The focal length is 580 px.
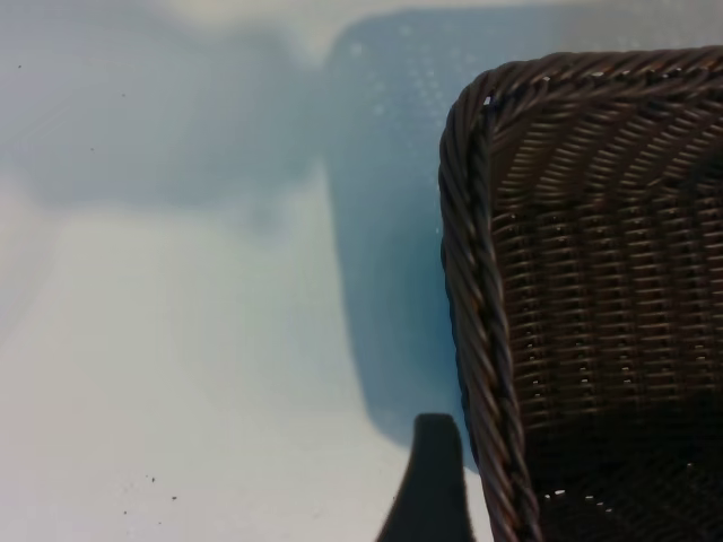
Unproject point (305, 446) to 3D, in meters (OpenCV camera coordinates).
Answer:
(-0.030, 0.092, 0.282)

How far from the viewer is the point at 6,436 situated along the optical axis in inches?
10.39

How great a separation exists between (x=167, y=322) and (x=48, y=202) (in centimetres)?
7.6

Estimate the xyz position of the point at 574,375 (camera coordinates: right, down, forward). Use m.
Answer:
(0.100, 0.058, 0.284)

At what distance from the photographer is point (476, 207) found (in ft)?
0.71

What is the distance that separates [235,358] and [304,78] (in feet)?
0.46

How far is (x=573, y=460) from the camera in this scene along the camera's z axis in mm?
282

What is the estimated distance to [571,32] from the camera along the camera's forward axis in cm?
30.2

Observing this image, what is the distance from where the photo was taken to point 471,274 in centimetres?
21.4

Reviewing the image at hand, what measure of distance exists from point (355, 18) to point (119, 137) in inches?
4.97

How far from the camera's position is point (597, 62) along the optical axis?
22.3 cm

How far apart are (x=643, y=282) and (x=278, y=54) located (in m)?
0.21

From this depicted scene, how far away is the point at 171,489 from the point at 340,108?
7.76 inches

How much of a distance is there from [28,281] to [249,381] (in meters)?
0.11

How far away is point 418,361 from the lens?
0.29 meters

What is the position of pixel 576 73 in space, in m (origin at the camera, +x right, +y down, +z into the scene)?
(0.079, -0.069, 0.222)

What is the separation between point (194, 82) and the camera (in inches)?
10.91

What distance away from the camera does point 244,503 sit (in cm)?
27.7
